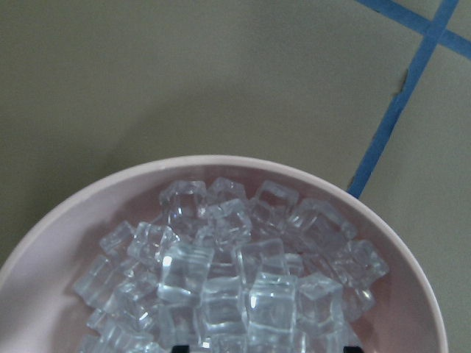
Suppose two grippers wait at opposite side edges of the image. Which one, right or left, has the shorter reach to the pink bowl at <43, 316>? left
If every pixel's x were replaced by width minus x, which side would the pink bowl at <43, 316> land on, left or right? right
